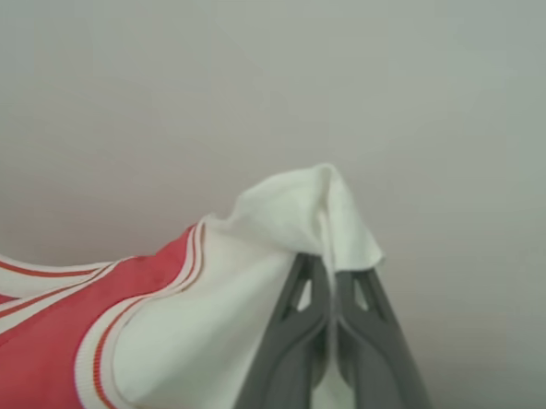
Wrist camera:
Measured in 3D, the distance from the spot at pixel (534, 56) to the spot at pixel (460, 241) is 138 millimeters.
Measured in 3D, the distance from the spot at pixel (418, 73) to the spot at pixel (456, 42) is 26 millimeters.
Measured in 3D, the distance from the spot at pixel (21, 168) to the spot at pixel (495, 331) is 398 millimeters.
Looking at the spot at pixel (495, 331) and the spot at pixel (534, 56), the camera sits closer to the spot at pixel (534, 56).
In camera coordinates, the spot at pixel (456, 42) has a depth of 239 millimeters.
